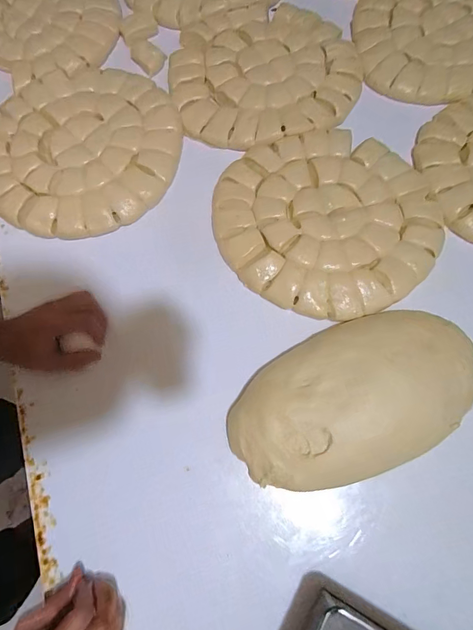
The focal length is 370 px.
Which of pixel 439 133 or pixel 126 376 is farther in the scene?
pixel 439 133

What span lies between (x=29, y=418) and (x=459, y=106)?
0.799m

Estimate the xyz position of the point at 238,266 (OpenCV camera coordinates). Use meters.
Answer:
(0.002, -0.069, 0.522)

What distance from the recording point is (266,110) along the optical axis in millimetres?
579

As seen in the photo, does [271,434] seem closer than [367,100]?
Yes

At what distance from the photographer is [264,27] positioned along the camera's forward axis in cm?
63.5

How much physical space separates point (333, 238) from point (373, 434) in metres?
0.263

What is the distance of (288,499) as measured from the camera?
1.520 ft

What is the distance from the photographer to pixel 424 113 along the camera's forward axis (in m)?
0.601

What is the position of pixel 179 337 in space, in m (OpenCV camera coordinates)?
(-0.078, 0.030, 0.500)

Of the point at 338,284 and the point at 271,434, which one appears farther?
the point at 338,284

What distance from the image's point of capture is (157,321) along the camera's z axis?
0.511 meters

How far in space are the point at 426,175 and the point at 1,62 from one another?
2.466 ft

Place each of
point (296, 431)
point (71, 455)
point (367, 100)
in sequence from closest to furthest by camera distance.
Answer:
point (296, 431), point (71, 455), point (367, 100)

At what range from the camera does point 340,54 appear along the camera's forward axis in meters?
0.615

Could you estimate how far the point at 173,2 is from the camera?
639 millimetres

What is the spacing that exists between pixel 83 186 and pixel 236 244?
24.6 cm

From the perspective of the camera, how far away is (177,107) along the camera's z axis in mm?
590

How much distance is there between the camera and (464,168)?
1.812 ft

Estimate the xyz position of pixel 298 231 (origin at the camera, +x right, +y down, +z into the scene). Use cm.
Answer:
(8.7, -11.9, 51.9)

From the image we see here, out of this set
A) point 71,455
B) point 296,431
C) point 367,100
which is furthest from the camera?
point 367,100

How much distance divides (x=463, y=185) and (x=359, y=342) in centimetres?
30.8

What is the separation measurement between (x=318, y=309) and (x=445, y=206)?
0.248 meters
